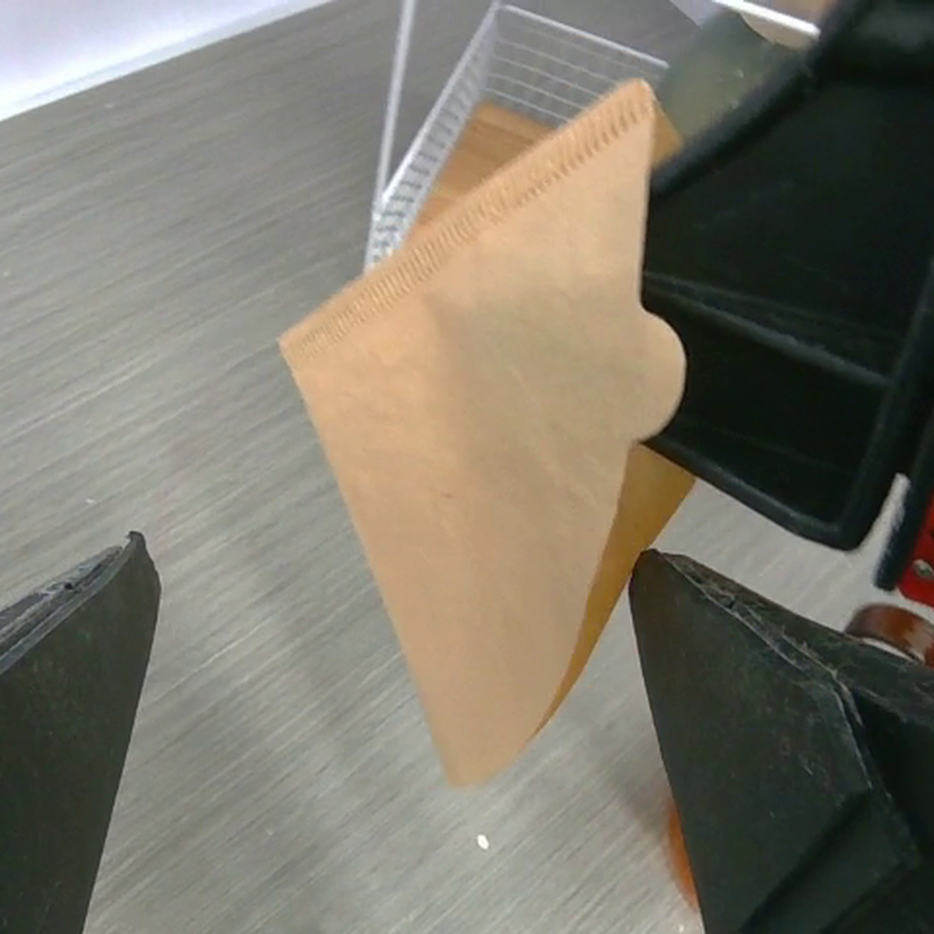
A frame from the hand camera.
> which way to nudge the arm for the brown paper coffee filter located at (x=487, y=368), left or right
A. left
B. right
B
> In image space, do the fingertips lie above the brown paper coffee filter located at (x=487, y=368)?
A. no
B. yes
A
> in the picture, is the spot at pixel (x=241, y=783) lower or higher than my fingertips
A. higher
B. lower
B
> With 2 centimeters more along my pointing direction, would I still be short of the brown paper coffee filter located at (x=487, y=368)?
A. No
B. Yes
B
